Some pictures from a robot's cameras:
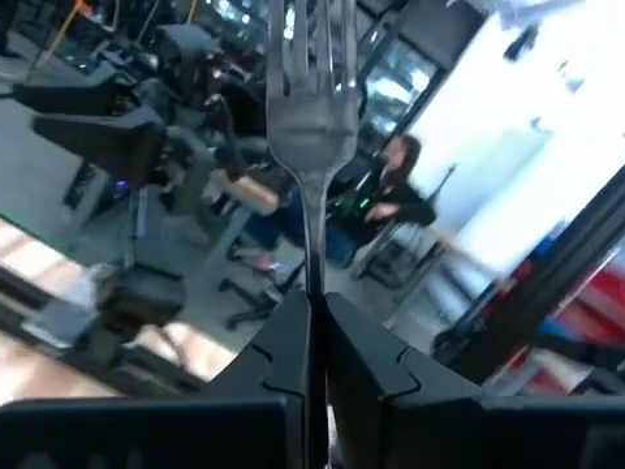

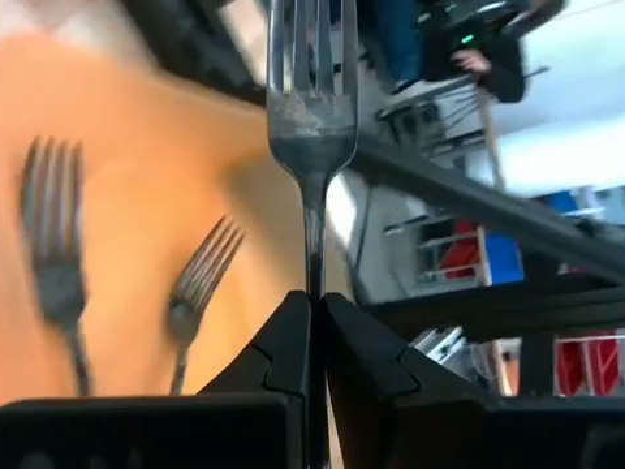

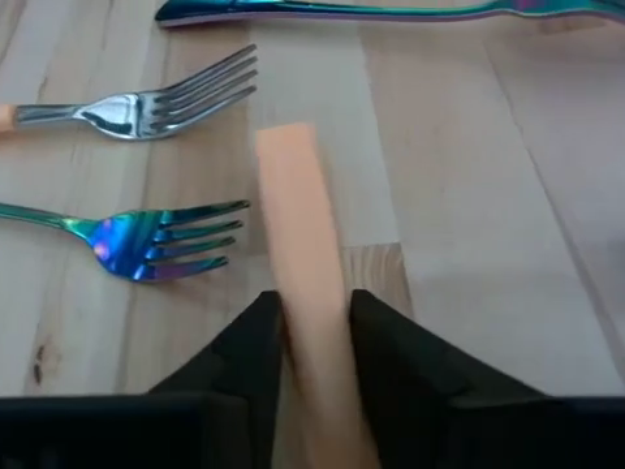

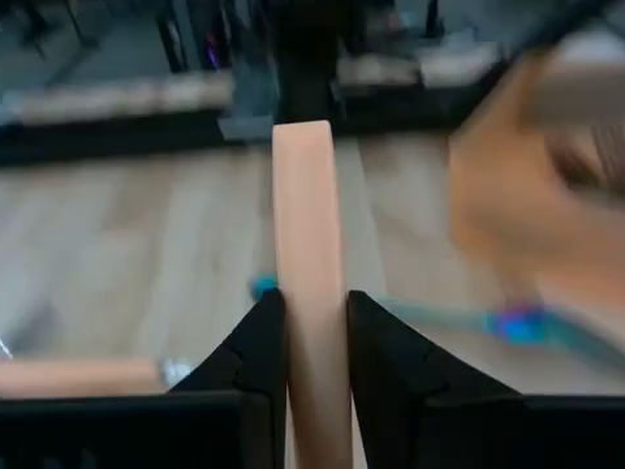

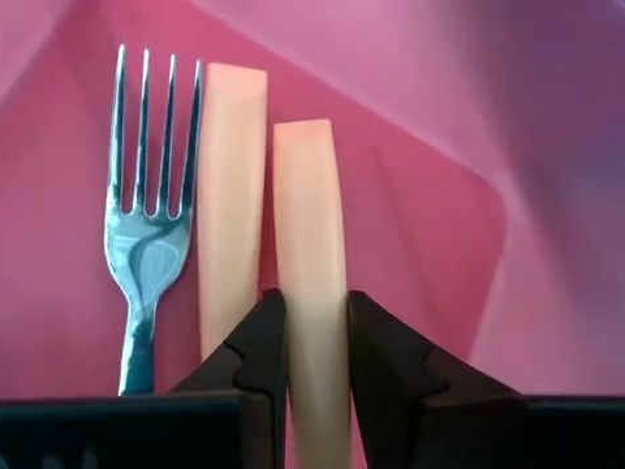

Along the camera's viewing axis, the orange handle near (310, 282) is 9.5cm out.
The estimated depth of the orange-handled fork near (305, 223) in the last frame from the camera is 9.6cm.
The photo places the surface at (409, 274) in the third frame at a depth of 8.9cm.
